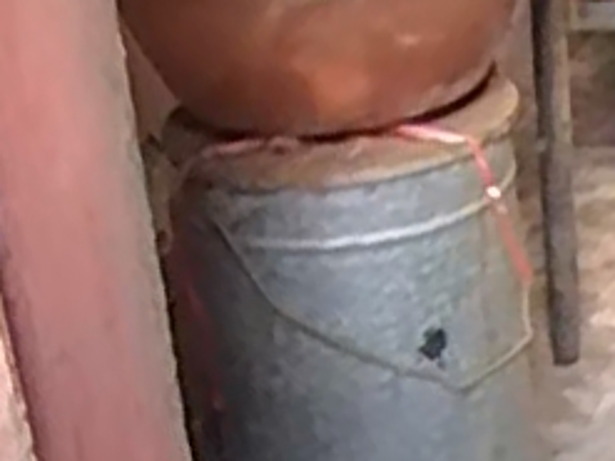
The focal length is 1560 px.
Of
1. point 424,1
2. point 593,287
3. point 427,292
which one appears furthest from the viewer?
point 593,287

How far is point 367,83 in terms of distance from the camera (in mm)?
1040

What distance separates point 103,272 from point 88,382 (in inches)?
1.61

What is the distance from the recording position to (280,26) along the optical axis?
1.006 m

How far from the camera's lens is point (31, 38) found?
1.745ft

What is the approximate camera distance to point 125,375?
61.0 centimetres

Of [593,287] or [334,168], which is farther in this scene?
[593,287]

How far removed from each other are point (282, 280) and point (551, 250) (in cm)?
53.8

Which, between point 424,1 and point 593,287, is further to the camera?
point 593,287

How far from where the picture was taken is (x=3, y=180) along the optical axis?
0.540m

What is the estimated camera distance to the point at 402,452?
3.747ft

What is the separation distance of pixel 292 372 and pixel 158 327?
0.499m

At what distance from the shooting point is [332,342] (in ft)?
3.598

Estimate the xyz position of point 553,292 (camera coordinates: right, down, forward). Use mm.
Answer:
(252, 64, 1578)

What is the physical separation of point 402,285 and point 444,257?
0.116 ft

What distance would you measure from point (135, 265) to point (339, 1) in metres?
0.411

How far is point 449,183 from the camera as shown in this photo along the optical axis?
1.071 m

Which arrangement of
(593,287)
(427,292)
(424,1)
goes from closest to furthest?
(424,1) < (427,292) < (593,287)

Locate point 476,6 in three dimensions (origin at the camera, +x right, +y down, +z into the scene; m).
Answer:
(0.113, -0.149, 1.031)

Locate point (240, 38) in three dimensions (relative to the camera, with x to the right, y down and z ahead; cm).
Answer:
(-4.4, -12.6, 103.0)

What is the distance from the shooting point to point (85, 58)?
21.73 inches

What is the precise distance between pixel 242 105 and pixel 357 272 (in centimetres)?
14.2
